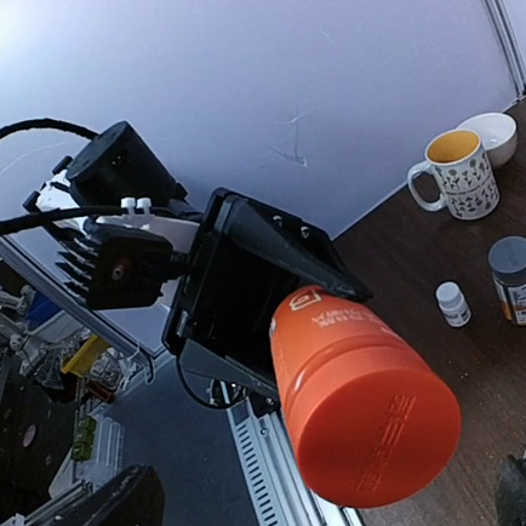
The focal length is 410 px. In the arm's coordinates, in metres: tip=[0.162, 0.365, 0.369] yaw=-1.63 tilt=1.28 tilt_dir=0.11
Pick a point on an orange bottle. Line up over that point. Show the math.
Orange bottle: at (373, 423)
Going straight down, the gripper lands at: (380, 515)
Error right in the image ≈ 0.009 m
Error up in the image ≈ 0.021 m
Image right, in the arm's axes = (cos(yaw), sin(yaw)) = (cos(-1.63), sin(-1.63)) = (-0.059, -0.998)
Image up, in the arm's axes = (-sin(yaw), cos(yaw)) = (0.998, -0.059)
Move = error right × image right + error up × image up = 0.009 × (-0.059, -0.998) + 0.021 × (0.998, -0.059) = (0.020, -0.010) m
New position = tip + move = (0.162, 0.365) + (0.020, -0.010) = (0.182, 0.355) m
Length of the move = √(0.020² + (-0.010)²) = 0.022 m
Lined up before moving (within 0.02 m)? 0.022 ≥ 0.02, so no
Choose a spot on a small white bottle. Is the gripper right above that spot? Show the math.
Small white bottle: at (455, 308)
Going straight down, the gripper lands at: (380, 515)
Error right in the image ≈ 0.013 m
Error up in the image ≈ 0.294 m
Image right, in the arm's axes = (cos(yaw), sin(yaw)) = (cos(-1.63), sin(-1.63)) = (-0.059, -0.998)
Image up, in the arm's axes = (-sin(yaw), cos(yaw)) = (0.998, -0.059)
Move = error right × image right + error up × image up = 0.013 × (-0.059, -0.998) + 0.294 × (0.998, -0.059) = (0.293, -0.030) m
New position = tip + move = (0.162, 0.365) + (0.293, -0.030) = (0.455, 0.335) m
Length of the move = √(0.293² + (-0.030)²) = 0.295 m
Lined up (within 0.02 m)? 0.295 ≥ 0.02, so no
